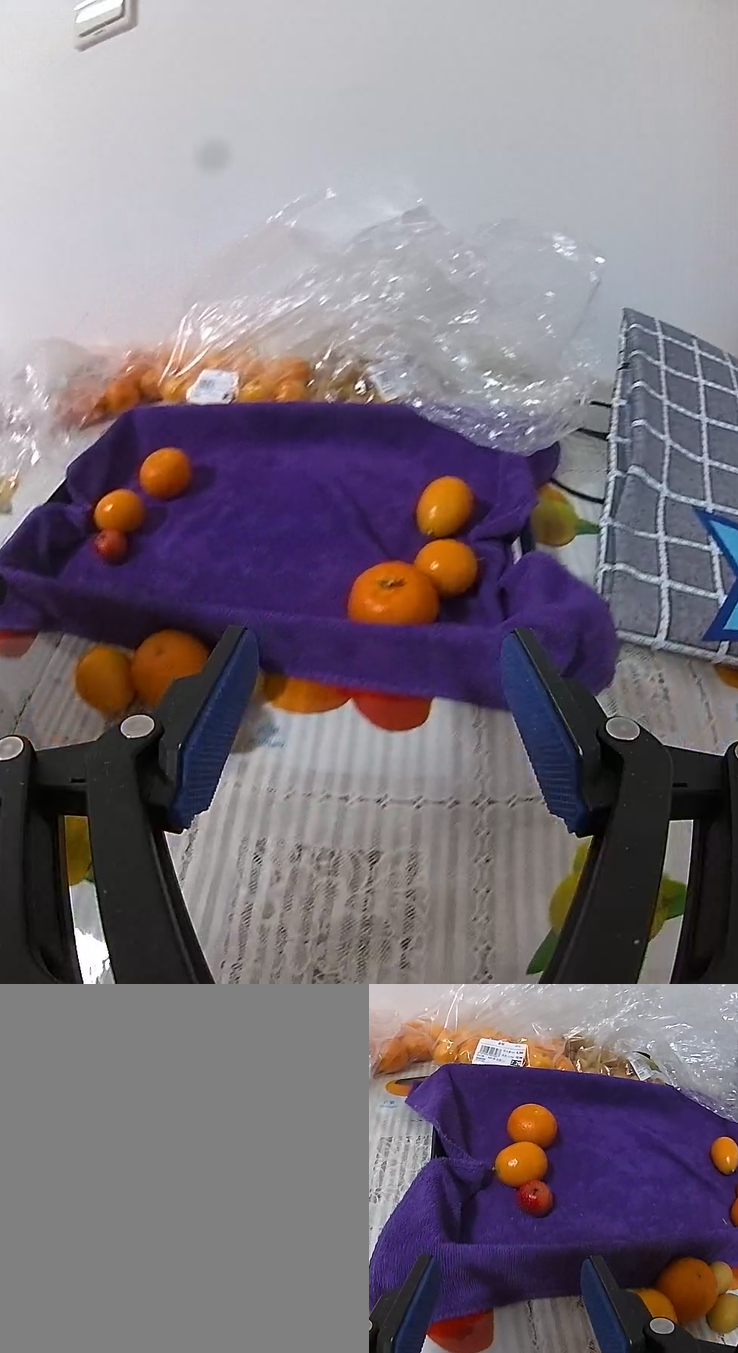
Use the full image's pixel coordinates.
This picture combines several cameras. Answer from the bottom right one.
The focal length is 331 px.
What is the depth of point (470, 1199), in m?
0.221
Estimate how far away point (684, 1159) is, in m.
0.287
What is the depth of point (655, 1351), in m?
0.069
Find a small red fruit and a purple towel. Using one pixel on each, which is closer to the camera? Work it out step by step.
Small red fruit: pixel (535, 1198), depth: about 20.8 cm
Purple towel: pixel (601, 1149), depth: about 28.3 cm
Depths: 20.8 < 28.3
Closer: small red fruit
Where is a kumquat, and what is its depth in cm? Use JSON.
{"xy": [725, 1155], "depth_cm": 27.6}
